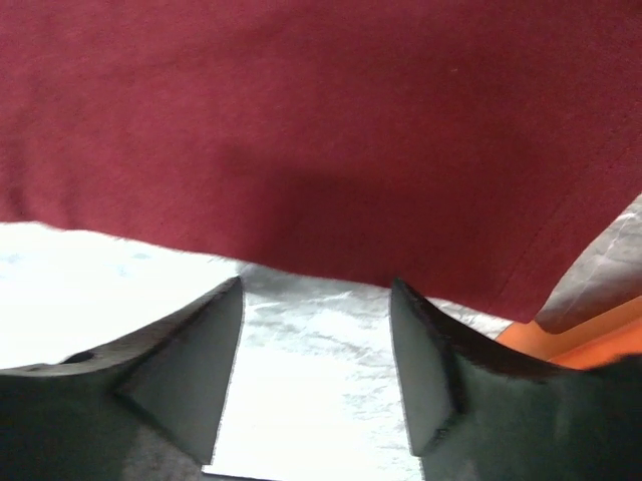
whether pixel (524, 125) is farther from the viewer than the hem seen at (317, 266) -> nope
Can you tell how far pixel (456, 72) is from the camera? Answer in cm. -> I'd estimate 10.7 cm.
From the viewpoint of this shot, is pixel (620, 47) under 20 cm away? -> yep
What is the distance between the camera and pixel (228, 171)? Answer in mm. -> Roughly 123 mm.
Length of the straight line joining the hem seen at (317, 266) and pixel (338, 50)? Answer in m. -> Close to 0.076 m.
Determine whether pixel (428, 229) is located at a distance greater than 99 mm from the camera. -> yep
